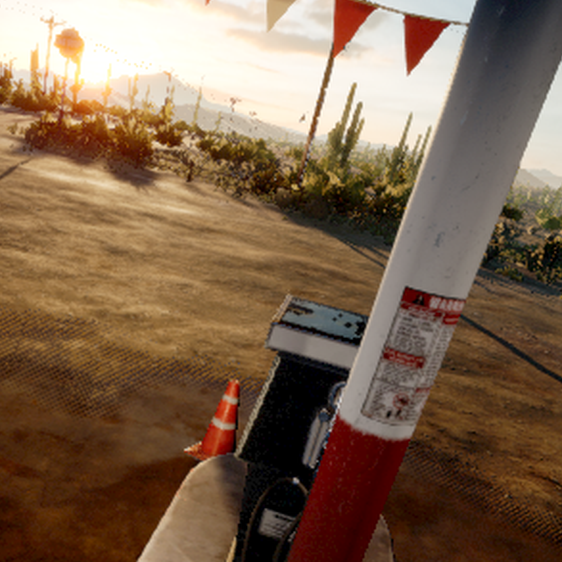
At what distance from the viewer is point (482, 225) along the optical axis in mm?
2077

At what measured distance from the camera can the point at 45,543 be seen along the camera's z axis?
3.29m

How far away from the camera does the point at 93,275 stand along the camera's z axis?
9776mm

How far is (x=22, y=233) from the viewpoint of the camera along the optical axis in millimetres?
11197

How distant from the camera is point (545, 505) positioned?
582 centimetres

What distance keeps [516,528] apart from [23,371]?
15.4 feet

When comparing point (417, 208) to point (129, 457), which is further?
point (129, 457)

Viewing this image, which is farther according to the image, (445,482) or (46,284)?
(46,284)

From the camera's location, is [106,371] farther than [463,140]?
Yes

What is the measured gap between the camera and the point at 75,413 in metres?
5.12

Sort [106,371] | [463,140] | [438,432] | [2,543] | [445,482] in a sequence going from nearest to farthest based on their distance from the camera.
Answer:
[463,140] < [2,543] < [445,482] < [106,371] < [438,432]

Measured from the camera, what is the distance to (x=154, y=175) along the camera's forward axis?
27266 mm

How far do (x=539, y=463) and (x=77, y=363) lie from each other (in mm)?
5019

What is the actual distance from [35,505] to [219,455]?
149cm

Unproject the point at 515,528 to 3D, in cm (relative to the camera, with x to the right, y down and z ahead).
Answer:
(195, 211, 522)

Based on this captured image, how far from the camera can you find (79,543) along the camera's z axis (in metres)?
3.39

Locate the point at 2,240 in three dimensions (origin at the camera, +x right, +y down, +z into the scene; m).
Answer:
(-4.84, -0.69, 10.37)

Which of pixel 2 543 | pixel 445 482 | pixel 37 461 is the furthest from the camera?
pixel 445 482

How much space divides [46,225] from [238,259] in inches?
163

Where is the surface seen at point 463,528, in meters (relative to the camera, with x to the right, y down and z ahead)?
(1.46, 2.02, 4.95)

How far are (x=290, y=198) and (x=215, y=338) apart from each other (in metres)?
19.2

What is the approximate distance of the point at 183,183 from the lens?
2725cm

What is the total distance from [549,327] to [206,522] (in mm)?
14037
